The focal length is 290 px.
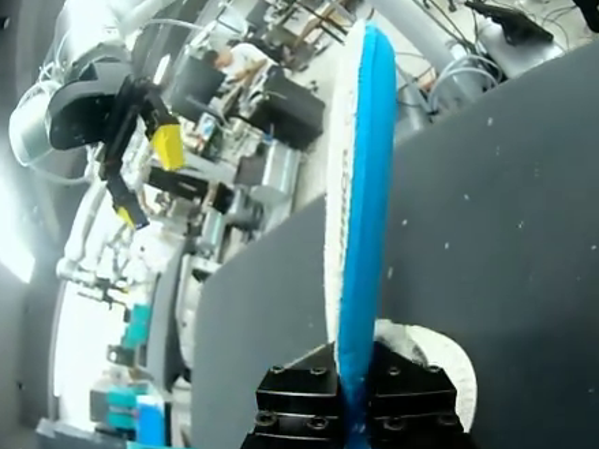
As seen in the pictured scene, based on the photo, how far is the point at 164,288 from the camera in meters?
1.509

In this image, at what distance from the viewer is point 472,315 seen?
5.46 inches

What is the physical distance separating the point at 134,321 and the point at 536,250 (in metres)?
2.929

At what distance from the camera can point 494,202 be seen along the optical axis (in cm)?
15.0

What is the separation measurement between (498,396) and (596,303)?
0.237ft

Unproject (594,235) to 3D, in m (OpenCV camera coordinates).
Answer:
(0.148, 0.003, 0.089)

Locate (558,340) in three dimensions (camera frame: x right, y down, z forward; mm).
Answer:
(124, 57, 90)

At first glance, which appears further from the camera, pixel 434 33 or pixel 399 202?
pixel 434 33

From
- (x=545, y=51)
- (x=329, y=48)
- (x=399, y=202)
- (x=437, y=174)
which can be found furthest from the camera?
(x=329, y=48)

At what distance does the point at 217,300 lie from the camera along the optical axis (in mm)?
540

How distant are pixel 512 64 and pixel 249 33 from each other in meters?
4.122

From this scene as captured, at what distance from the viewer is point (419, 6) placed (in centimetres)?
62.5

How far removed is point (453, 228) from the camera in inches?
6.73

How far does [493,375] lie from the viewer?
0.371 feet

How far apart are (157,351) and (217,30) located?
4736 millimetres

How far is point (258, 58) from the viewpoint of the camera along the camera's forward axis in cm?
238.2

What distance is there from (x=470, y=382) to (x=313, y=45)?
4.049m

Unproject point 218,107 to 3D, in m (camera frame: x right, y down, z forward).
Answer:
(-0.662, -0.912, 2.087)

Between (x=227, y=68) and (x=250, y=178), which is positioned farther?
(x=227, y=68)

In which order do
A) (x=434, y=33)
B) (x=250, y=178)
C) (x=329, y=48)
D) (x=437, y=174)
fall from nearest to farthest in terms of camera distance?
(x=437, y=174)
(x=434, y=33)
(x=250, y=178)
(x=329, y=48)

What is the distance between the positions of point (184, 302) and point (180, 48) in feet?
17.186

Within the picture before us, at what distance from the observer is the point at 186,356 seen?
3.626 ft

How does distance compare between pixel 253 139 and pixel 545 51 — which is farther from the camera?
pixel 253 139
